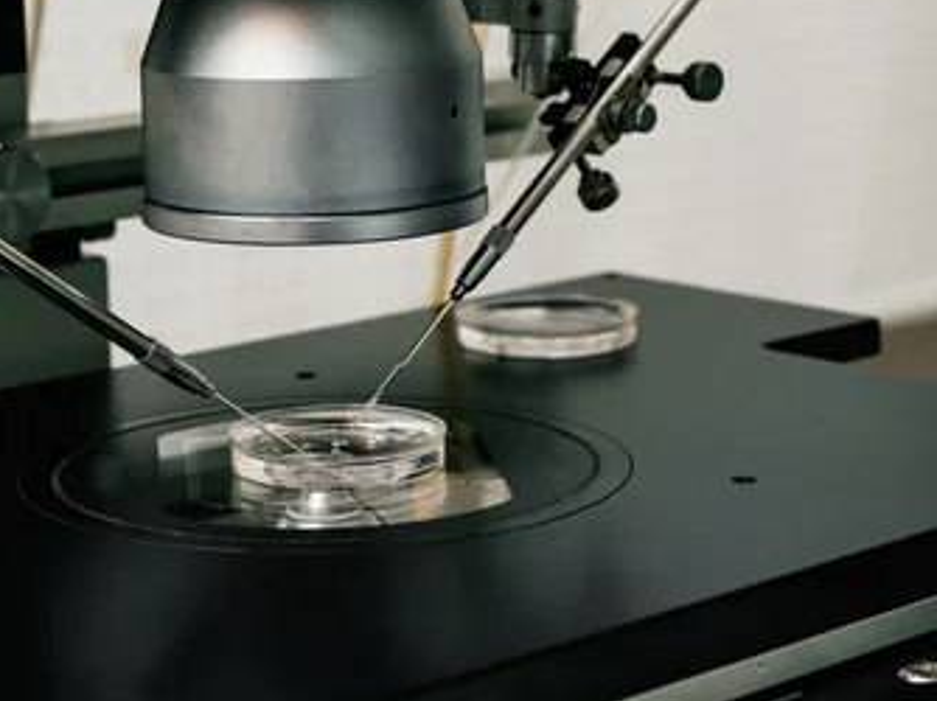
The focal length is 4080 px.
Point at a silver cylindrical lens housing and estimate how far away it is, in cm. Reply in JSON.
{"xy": [312, 107], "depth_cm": 70.2}
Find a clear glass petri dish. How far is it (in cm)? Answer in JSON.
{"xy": [338, 466], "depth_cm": 74.9}
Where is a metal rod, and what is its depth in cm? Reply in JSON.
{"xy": [627, 74], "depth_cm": 79.6}
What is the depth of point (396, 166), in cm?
70.7
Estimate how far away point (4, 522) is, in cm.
72.7
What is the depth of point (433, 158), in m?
0.71
